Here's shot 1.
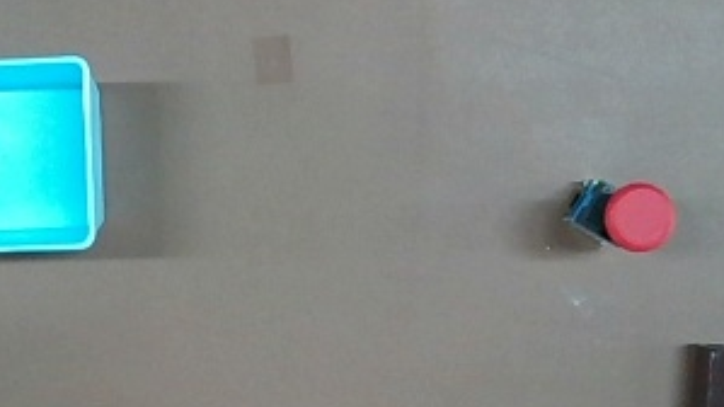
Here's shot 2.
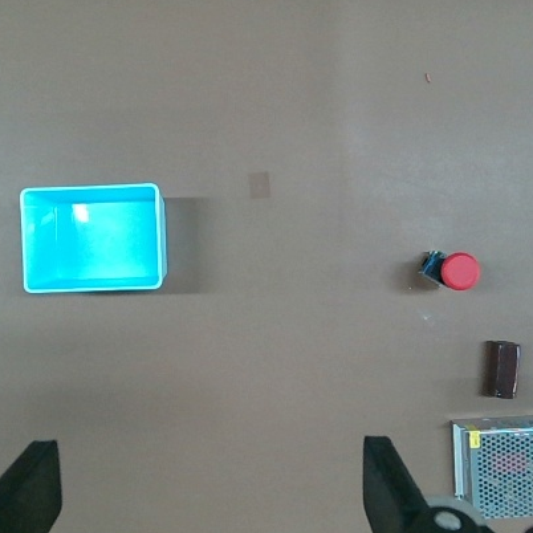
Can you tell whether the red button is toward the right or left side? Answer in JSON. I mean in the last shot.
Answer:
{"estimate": "right"}
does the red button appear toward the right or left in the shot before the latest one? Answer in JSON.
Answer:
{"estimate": "right"}
